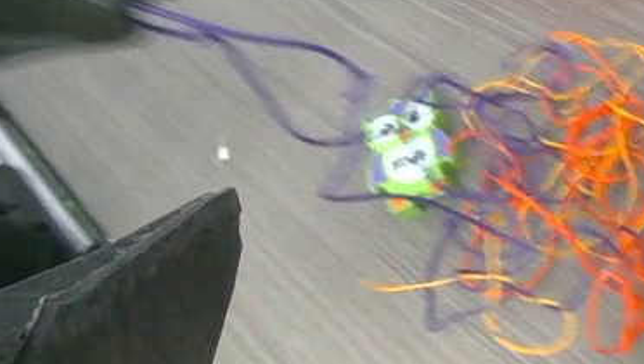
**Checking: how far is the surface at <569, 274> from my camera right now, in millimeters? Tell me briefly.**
About 380 millimetres from the camera.

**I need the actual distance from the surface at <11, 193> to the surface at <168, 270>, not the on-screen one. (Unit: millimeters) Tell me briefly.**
About 545 millimetres apart.

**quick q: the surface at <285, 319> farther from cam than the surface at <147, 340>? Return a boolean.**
True

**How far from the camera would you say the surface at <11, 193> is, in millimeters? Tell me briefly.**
Maybe 625 millimetres.

